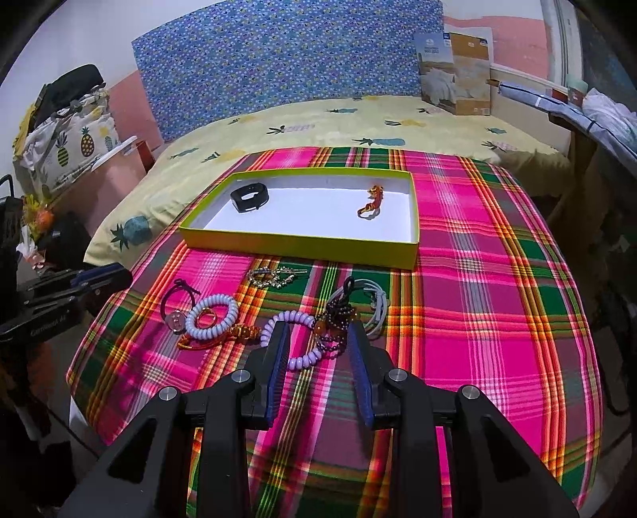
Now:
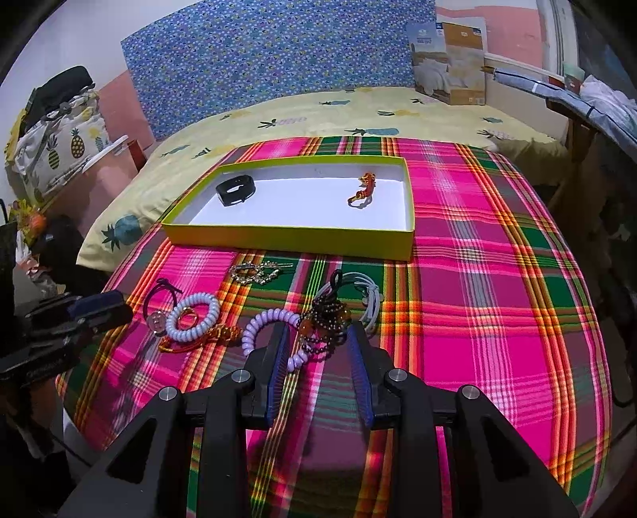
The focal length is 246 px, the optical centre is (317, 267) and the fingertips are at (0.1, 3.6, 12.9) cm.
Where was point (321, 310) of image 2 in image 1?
[334, 312]
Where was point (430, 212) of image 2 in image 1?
[434, 224]
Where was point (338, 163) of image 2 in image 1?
[347, 175]
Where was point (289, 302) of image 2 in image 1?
[304, 305]
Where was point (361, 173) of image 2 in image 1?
[370, 186]
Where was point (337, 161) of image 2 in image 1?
[346, 173]
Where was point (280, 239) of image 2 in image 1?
[293, 247]
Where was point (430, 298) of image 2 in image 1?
[432, 304]
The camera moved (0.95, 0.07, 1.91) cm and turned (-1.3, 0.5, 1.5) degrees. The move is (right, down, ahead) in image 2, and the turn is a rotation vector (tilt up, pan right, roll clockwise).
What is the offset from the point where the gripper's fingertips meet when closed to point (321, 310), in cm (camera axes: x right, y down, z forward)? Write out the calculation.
Same point in image 1: (334, 312)
Lens distortion: small
Corrected for the turn = (334, 312) rotated by (1.3, -0.5, -1.5) degrees = (333, 306)
Shift in x = 333 − 321 = 12 px
Pixels from centre = 333 − 317 = 16 px
Depth = (focal length × move right − pixels from centre × move ahead) / shift = (246 × 0.95 − 16 × 1.91) / 12 = (233.7 − 30.56) / 12 = 203.14 / 12 = 16.9 cm
Right of the camera = (x − centre x) × depth / focal length = (321 − 317) × 16.9 / 246 = 0.3 cm
Down from the camera = (y − centre y) × depth / focal length = (310 − 267) × 16.9 / 246 = 3.0 cm
Offset = (right, down, depth) − fingertips = (0.3, 3.0, 16.9) − (0.1, 3.6, 12.9) = (0.2, -0.6, 4.0) cm
Between the fingers? no
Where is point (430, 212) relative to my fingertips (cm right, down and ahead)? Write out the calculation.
Same point in image 1: (434, 224)
Lens distortion: small
Corrected for the turn = (434, 224) rotated by (1.3, -0.5, -1.5) degrees = (431, 215)
Shift in y = 215 − 212 = 3 px, too small to triangulate
Depth by eye ≈ 24.7 cm
Right of the camera ≈ 12.6 cm
Down from the camera ≈ -6.1 cm
Offset = (right, down, depth) − fingertips = (12.6, -6.1, 24.7) − (0.1, 3.6, 12.9) = (12.5, -9.7, 11.8) cm
Between the fingers? no
